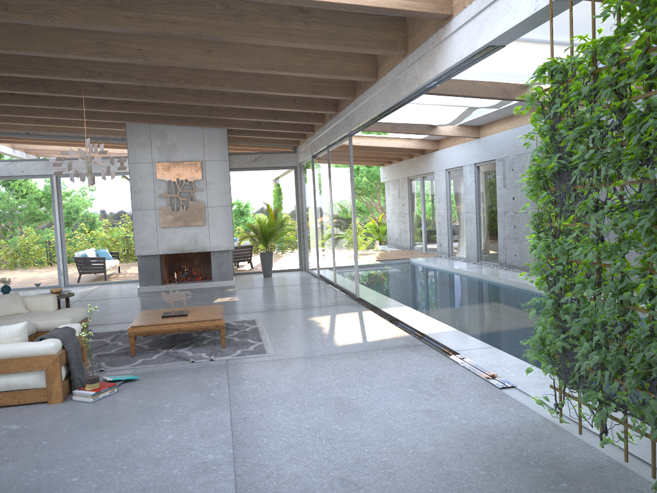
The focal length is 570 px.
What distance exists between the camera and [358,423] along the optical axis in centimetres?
402

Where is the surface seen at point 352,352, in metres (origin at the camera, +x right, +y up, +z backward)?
(0.26, -1.12, -6.06)

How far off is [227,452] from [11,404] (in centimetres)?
230

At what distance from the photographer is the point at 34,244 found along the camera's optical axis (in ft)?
44.1

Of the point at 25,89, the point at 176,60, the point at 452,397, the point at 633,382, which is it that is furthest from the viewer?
the point at 25,89

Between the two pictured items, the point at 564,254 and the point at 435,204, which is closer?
the point at 564,254

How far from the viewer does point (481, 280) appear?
457 inches

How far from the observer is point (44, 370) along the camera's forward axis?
189 inches

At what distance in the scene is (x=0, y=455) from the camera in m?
3.78

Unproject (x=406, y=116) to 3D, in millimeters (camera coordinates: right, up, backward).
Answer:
(1659, 2765, -12109)

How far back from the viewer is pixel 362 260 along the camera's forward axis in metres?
16.4

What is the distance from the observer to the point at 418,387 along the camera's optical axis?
4.76m

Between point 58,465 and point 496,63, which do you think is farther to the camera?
point 496,63

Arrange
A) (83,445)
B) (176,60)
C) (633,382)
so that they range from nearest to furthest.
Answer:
(633,382), (83,445), (176,60)

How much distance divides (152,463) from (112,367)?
8.50 feet

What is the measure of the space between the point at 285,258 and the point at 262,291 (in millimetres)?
3504

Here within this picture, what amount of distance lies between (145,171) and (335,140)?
4308mm

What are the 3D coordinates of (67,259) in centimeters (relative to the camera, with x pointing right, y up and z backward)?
(-623, -31, -1360)

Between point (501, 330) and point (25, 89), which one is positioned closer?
point (501, 330)

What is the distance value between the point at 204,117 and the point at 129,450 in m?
7.59

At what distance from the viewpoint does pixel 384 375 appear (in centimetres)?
516

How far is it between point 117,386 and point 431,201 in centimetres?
1344

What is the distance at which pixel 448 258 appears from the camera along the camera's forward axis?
1585 centimetres
